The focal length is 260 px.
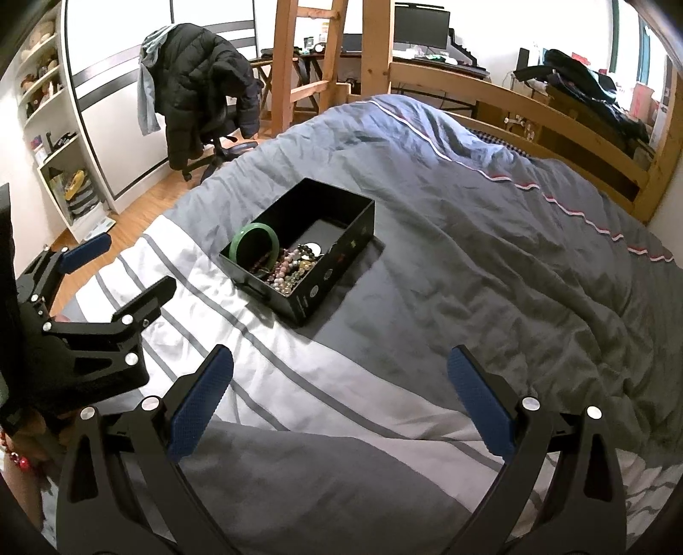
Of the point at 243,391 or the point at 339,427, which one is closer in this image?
the point at 339,427

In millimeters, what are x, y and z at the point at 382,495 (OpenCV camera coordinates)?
(30, 162, 144)

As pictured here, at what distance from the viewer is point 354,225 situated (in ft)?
1.018

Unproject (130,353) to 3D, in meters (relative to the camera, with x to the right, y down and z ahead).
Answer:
(-0.106, 0.039, 0.097)

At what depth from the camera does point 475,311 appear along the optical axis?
301 millimetres

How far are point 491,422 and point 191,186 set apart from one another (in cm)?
193.3

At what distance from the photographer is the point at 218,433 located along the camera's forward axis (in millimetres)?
167

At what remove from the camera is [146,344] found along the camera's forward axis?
0.845ft

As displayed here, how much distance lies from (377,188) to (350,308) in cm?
20.9

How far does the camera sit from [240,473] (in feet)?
0.471

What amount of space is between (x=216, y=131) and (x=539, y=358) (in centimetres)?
164.5

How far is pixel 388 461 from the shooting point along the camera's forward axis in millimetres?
171

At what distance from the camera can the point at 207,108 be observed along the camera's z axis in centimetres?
101.9

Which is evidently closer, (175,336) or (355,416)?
(355,416)

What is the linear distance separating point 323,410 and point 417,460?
0.338 ft

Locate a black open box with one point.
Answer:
[354, 213]

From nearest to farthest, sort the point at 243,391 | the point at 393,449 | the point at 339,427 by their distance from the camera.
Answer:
the point at 393,449, the point at 339,427, the point at 243,391

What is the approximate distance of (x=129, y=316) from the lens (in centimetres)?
11.2

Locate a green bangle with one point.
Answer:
[255, 247]
